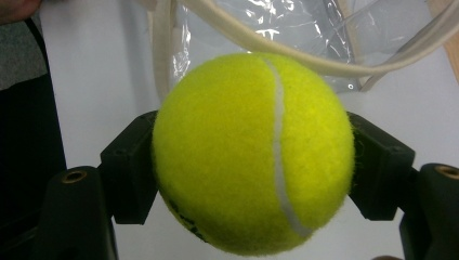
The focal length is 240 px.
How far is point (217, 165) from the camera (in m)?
0.063
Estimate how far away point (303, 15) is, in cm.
30.5
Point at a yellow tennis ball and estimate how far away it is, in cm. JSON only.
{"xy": [254, 152], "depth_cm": 6.2}
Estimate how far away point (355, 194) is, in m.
0.087
